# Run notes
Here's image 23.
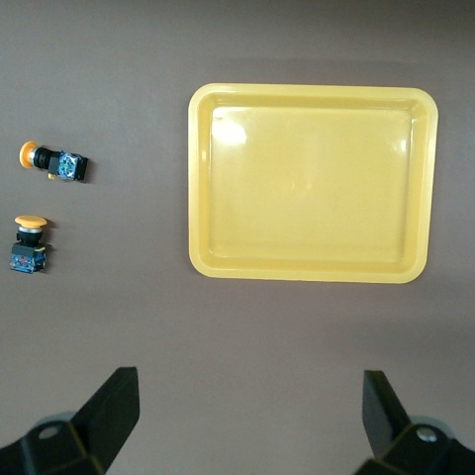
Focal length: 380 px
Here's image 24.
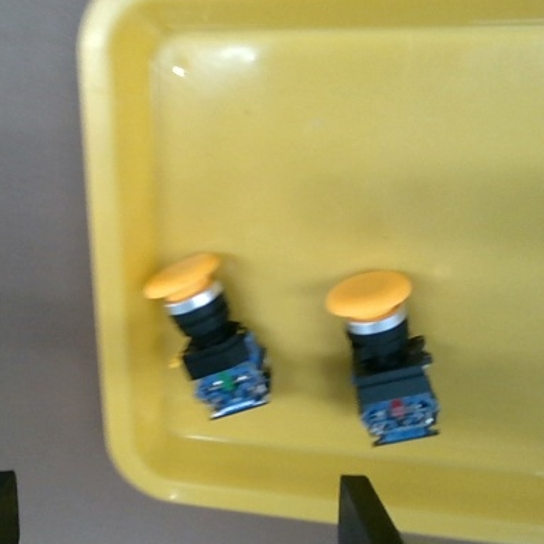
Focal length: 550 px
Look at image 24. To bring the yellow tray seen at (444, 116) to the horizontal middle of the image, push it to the left.
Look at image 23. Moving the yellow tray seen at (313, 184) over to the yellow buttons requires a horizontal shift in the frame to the left.
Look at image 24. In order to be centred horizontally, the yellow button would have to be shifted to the left.
